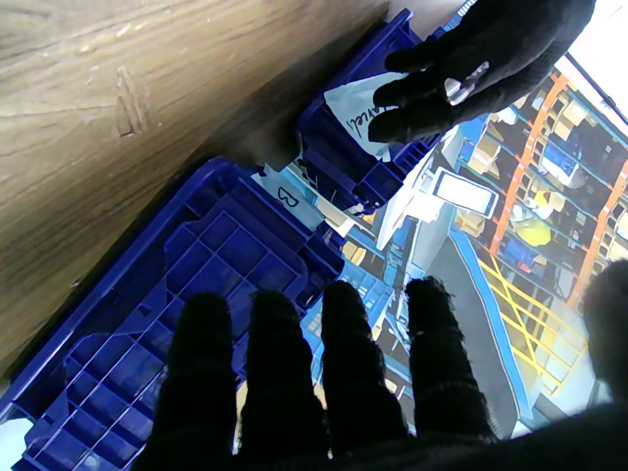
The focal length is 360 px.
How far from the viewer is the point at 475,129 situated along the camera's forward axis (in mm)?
848

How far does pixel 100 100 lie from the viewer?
0.531 feet

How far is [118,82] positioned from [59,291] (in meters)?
0.181

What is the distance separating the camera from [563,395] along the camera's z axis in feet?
1.978

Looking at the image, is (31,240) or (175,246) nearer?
(31,240)

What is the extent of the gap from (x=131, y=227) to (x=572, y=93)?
4.124ft

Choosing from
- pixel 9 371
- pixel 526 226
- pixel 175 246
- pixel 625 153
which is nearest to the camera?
pixel 175 246

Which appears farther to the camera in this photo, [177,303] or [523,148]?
[523,148]

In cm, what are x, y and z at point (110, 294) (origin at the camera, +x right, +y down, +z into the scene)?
(-15.4, 4.5, 28.8)

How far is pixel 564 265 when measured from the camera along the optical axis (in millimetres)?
732

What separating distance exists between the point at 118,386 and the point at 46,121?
215mm

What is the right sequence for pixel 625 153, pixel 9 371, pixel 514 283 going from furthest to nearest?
pixel 625 153 → pixel 514 283 → pixel 9 371

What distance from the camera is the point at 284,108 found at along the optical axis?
36.7cm

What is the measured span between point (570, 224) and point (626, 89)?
1.868ft

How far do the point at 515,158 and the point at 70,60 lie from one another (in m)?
0.924

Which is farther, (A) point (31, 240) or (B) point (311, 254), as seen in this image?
(B) point (311, 254)

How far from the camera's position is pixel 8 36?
113mm

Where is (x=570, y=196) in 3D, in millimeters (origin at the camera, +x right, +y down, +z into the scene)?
(641, -97, 831)

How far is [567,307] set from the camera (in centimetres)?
68.6

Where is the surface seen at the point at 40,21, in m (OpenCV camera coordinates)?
(-0.084, -0.066, 0.116)

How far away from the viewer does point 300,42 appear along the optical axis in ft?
0.910

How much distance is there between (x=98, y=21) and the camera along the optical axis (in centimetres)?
13.2

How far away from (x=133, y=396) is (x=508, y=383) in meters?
0.576
